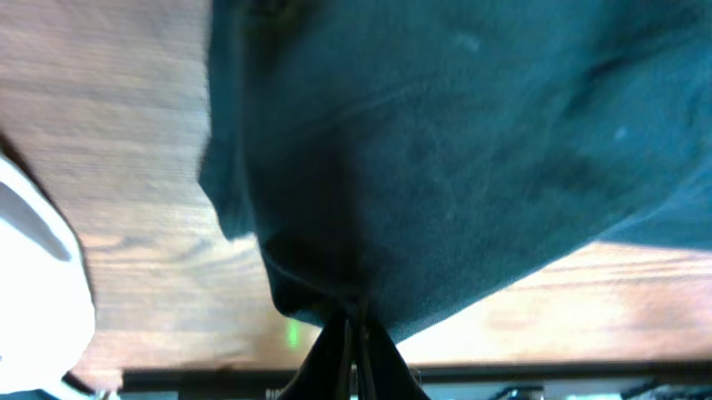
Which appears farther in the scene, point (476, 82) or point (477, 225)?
point (477, 225)

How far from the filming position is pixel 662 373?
41.7 cm

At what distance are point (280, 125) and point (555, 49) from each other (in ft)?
0.363

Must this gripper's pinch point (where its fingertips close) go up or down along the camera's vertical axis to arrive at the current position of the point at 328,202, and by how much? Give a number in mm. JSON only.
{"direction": "up", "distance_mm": 33}

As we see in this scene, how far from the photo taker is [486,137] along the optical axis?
0.526 feet

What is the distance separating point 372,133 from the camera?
0.500 ft

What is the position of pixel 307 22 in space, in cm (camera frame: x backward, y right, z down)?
(-11.9, -1.6, -5.9)

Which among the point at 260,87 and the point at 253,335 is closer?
the point at 260,87

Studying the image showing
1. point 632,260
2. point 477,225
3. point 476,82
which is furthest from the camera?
point 632,260

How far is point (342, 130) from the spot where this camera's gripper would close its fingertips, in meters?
0.084

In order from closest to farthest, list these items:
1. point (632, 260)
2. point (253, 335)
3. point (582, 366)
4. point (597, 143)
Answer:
1. point (597, 143)
2. point (632, 260)
3. point (253, 335)
4. point (582, 366)

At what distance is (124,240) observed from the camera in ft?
0.637

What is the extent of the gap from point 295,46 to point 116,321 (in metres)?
0.249

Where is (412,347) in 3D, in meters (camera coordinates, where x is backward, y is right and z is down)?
(-0.332, 0.051, 0.135)

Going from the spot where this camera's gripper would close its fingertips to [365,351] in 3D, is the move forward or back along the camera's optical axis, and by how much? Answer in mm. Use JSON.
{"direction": "back", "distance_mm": 25}

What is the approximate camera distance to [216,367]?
340 millimetres

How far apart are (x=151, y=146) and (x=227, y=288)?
118mm

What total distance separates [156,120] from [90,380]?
337 millimetres

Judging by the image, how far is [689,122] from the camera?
163 millimetres

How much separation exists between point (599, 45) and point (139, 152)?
191mm

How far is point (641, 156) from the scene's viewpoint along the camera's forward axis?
0.576 ft

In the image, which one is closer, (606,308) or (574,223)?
(574,223)

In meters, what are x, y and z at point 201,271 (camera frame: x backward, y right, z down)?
(-0.221, -0.095, 0.044)

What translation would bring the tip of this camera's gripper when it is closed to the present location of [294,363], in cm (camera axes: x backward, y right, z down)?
(-25.1, -5.9, 12.3)

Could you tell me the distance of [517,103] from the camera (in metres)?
0.152

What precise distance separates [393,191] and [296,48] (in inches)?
3.10

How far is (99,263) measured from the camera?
0.682ft
